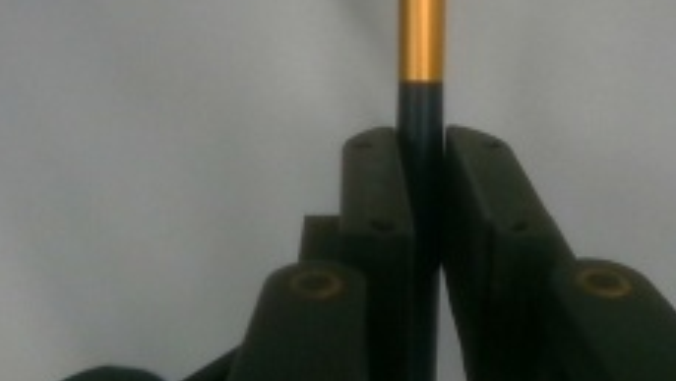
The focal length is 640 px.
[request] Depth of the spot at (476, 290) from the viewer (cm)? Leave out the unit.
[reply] 8
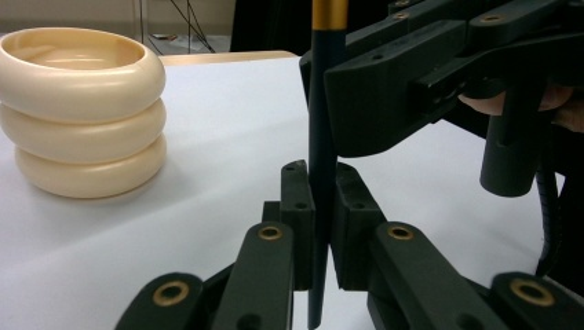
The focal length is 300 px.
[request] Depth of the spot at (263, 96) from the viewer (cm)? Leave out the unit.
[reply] 45
